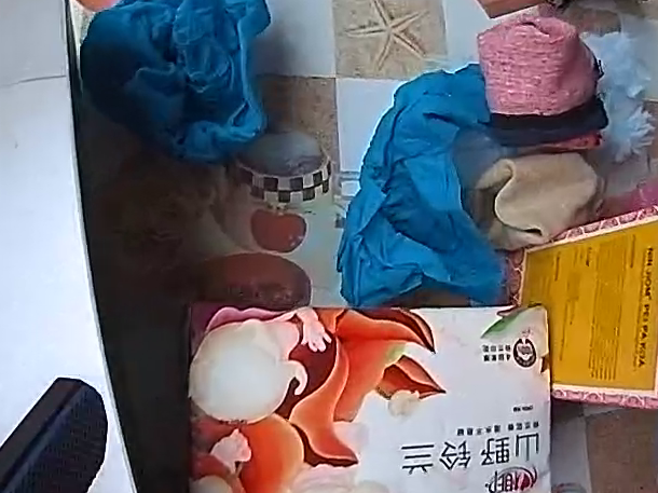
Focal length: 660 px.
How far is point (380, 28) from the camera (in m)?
0.35
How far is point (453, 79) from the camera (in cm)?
31.0
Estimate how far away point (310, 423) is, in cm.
23.1
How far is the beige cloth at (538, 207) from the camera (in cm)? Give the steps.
Real span ≈ 4.0 cm
Edge pixels: (531, 155), (543, 242)
Span in the image = sqrt((543 - 531)^2 + (242 - 155)^2) = 88 px
Distance from the camera = focal length * real span / span in the image = 660 * 4.0 / 88 = 30.0 cm
